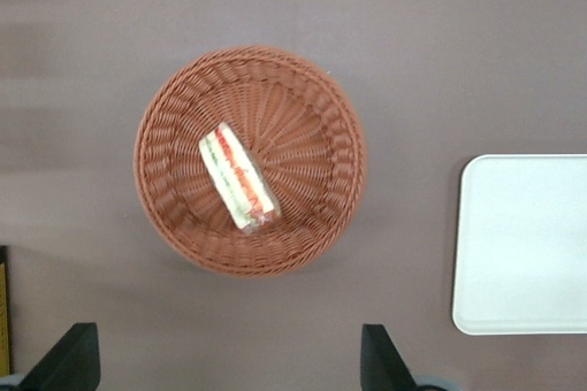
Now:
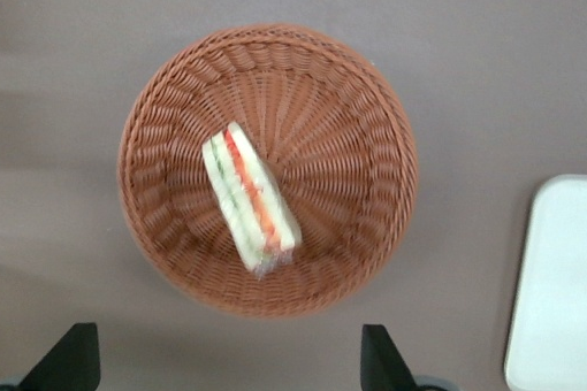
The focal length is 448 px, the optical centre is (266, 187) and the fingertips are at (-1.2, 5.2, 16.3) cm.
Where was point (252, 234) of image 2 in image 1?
[241, 203]
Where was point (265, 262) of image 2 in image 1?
[252, 224]
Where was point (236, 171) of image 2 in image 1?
[226, 159]
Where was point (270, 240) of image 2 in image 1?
[255, 206]
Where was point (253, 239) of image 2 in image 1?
[242, 207]
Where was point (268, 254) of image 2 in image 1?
[254, 217]
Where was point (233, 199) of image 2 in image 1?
[225, 179]
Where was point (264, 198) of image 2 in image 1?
[249, 176]
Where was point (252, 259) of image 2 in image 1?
[242, 221]
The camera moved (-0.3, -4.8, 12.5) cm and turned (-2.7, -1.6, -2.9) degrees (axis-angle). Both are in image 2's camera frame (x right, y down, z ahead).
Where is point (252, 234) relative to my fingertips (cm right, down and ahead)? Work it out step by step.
Match in image 1: (241, 203)
Lens distortion: small
With the camera's turn undone = (241, 203) rotated by (2.7, 1.6, 2.9) degrees = (253, 181)
Disparity in y = 181 - 234 = -53 px
Pixels from centre = 181 - 187 = -6 px
Depth = (focal length * move down - pixels from centre * move ahead) / disparity = (448 * (-4.8) - (-6) * 12.5) / (-53) = (-2150.4 - (-75)) / (-53) = -2075.4 / (-53) = 39.2 cm
Right of the camera = (x - centre x) * depth / focal length = (252 - 266) * 39.2 / 448 = -1.2 cm
Down from the camera = (y - centre y) * depth / focal length = (234 - 187) * 39.2 / 448 = 4.1 cm
Offset = (right, down, depth) - fingertips = (-1.2, 4.1, 39.2) - (-1.2, 5.2, 16.3) = (0.0, -1.1, 22.9) cm
If I closed now, would that point be between the fingertips? no
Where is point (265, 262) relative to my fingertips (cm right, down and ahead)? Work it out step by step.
Match in image 1: (252, 224)
Lens distortion: small
With the camera's turn undone = (252, 224) rotated by (2.7, 1.6, 2.9) degrees = (263, 202)
Disparity in y = 202 - 262 = -60 px
Pixels from centre = 202 - 187 = 15 px
Depth = (focal length * move down - pixels from centre * move ahead) / disparity = (448 * (-4.8) - 15 * 12.5) / (-60) = (-2150.4 - 187.5) / (-60) = -2337.9 / (-60) = 39.0 cm
Right of the camera = (x - centre x) * depth / focal length = (265 - 266) * 39.0 / 448 = -0.1 cm
Down from the camera = (y - centre y) * depth / focal length = (262 - 187) * 39.0 / 448 = 6.5 cm
Offset = (right, down, depth) - fingertips = (-0.1, 6.5, 39.0) - (-1.2, 5.2, 16.3) = (1.1, 1.3, 22.7) cm
If I closed now, would that point be between the fingertips? no
